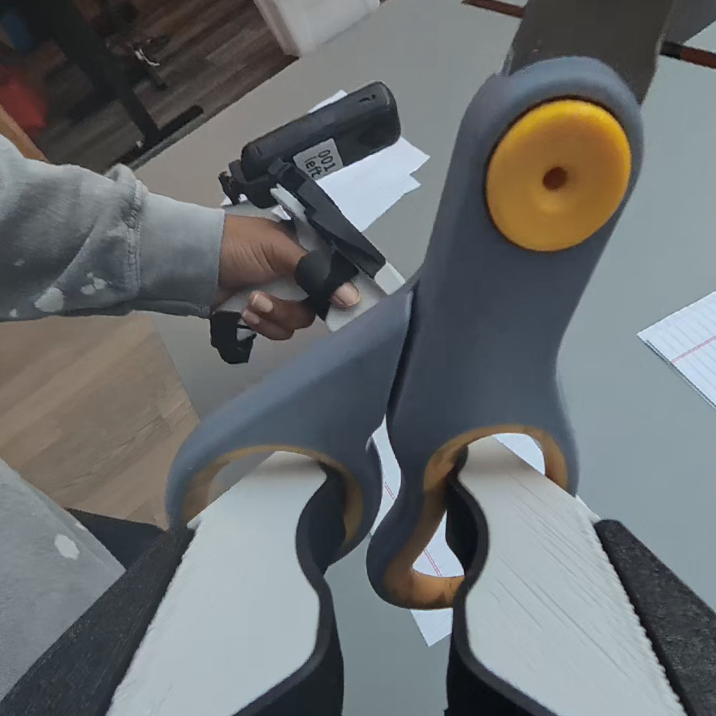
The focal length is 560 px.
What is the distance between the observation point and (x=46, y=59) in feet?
17.426

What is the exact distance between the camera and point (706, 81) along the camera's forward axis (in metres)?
0.558

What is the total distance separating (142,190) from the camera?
15.45 inches

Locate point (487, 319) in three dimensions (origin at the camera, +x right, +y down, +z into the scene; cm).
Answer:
(2.0, -0.5, 8.7)

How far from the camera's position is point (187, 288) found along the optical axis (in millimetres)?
401

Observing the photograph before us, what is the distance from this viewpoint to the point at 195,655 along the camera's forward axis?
2.66 inches

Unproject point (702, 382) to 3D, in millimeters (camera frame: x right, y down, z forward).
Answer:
(227, 20, 354)

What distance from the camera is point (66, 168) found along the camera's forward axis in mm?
376

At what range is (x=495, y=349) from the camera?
9.0 centimetres

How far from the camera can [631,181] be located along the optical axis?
0.075m

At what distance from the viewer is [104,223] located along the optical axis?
37.1 centimetres
